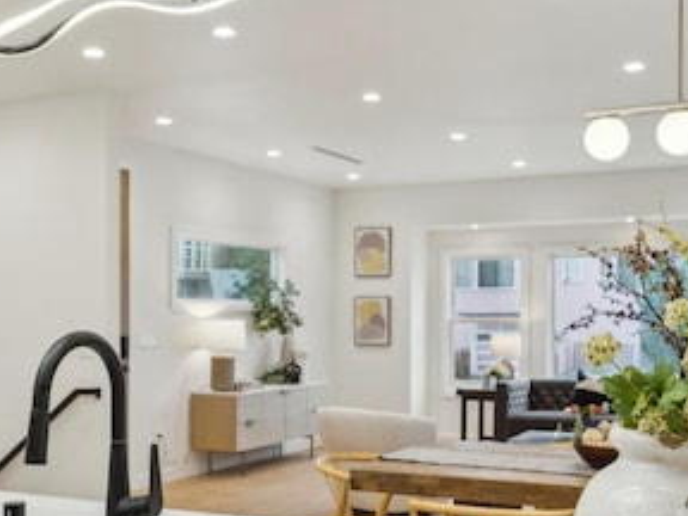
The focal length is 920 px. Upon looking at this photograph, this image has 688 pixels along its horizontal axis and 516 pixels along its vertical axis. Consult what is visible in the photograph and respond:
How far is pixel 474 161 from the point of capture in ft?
27.8

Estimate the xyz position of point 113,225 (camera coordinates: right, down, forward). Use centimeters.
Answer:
(-143, -19, 573)

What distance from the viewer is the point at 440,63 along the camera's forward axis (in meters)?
5.26

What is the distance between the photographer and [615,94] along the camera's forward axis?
6.01m

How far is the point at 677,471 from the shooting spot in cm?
108

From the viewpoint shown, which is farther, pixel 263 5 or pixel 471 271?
pixel 471 271

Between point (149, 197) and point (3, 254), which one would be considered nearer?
point (3, 254)

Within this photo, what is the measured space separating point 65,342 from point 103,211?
4.26 meters

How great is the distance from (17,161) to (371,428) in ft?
9.51

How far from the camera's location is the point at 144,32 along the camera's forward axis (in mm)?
4726

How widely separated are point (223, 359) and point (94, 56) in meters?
3.40

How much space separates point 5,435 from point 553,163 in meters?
5.30

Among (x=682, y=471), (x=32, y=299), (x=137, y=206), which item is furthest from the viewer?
(x=137, y=206)

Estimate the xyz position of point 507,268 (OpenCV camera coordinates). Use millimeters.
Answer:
(1804, 131, 10115)

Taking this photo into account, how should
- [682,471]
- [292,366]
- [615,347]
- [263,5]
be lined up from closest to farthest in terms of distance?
[682,471]
[615,347]
[263,5]
[292,366]

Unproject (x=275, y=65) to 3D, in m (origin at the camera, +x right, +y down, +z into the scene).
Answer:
(-0.39, -1.09, 5.35)

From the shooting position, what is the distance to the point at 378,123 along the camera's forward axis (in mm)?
6865

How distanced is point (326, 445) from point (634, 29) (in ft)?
10.1

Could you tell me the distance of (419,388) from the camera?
10.0 meters

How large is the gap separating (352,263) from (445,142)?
2.87 m

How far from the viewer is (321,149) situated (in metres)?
7.89

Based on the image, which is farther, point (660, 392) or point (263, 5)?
point (263, 5)

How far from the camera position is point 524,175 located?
9.28m
